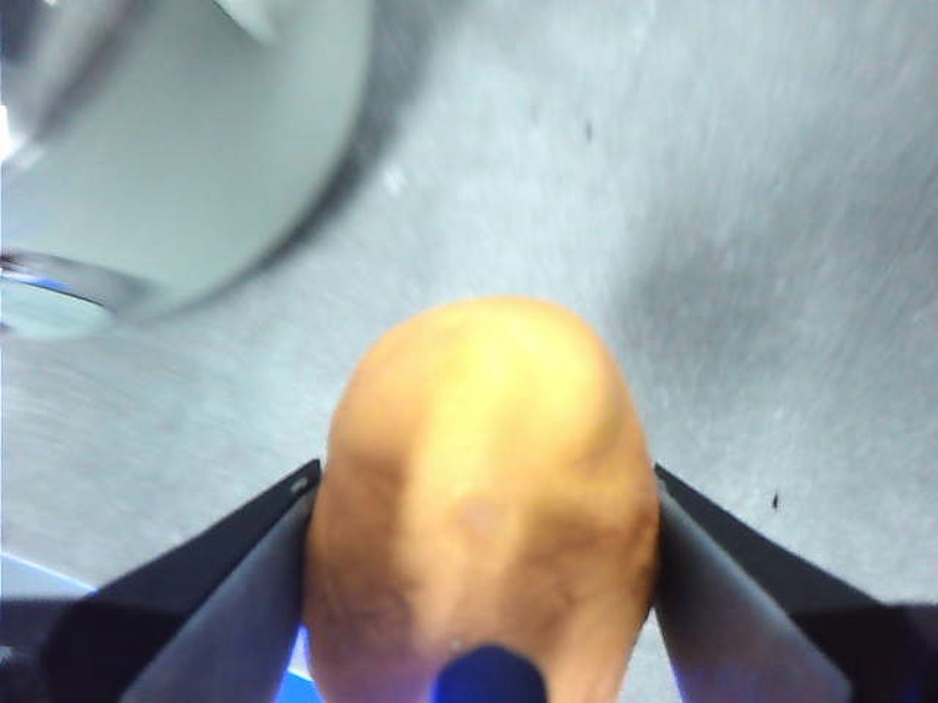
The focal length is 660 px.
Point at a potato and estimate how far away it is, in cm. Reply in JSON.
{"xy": [484, 498], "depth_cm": 8.7}
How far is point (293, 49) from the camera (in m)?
0.217
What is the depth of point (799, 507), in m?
0.255
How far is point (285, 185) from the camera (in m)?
0.253
